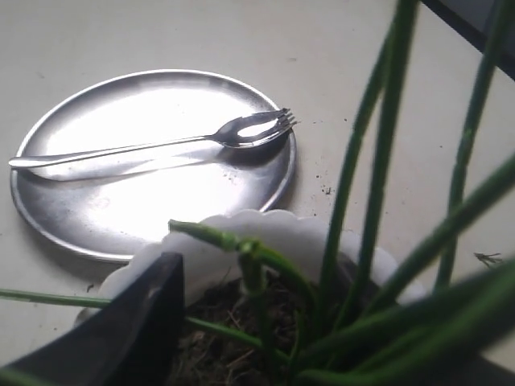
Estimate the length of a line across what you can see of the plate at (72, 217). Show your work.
True size ~ 22.0 cm
Opposite edges: (17, 208), (285, 108)
Apparent size = sqrt((285 - 17)**2 + (208 - 108)**2) = 286 px
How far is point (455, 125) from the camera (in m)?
0.36
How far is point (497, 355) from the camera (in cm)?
21.1
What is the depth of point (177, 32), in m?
0.50
